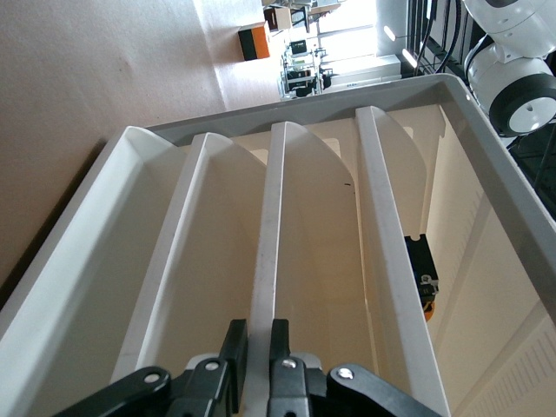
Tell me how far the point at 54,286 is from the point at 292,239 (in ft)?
0.498

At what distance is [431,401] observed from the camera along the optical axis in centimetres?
12.3

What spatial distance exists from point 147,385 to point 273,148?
0.179 m

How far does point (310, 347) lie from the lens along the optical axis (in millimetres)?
269

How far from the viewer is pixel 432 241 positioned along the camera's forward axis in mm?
326

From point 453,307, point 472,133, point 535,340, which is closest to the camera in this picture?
point 535,340

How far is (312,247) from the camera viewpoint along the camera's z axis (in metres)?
0.316

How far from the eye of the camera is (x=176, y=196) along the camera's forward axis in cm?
23.6

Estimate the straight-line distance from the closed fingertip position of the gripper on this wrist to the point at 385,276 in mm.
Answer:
69

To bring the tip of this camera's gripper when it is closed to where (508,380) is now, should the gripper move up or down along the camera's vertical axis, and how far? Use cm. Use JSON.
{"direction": "down", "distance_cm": 3.7}

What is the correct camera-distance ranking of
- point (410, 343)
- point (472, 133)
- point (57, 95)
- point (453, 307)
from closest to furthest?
point (410, 343), point (472, 133), point (57, 95), point (453, 307)

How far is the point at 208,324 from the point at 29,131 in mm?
171

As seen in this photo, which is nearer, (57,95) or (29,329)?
(29,329)

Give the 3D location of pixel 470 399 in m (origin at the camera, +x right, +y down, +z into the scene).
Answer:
(0.141, 0.139, 0.248)

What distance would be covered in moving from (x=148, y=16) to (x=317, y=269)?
341mm

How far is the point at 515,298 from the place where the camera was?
18.2 cm

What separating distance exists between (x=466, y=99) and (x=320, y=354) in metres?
0.245

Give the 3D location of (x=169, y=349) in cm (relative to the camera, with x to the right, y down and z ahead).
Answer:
(-6.2, 7.6, 18.6)

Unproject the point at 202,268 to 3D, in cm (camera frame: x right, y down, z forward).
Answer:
(-5.4, 3.9, 23.5)

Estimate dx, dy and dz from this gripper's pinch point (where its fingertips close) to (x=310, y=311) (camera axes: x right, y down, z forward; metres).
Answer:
(0.035, 0.019, 0.112)

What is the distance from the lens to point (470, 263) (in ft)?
0.777

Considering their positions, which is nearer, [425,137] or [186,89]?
[425,137]

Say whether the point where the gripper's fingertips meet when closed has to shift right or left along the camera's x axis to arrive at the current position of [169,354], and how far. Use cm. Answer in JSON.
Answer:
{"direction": "left", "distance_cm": 5.1}

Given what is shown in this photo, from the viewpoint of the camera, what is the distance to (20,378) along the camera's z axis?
0.171 meters

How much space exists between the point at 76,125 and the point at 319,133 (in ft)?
0.625

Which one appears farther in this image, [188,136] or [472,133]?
[188,136]

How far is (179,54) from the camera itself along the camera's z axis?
1.499 ft
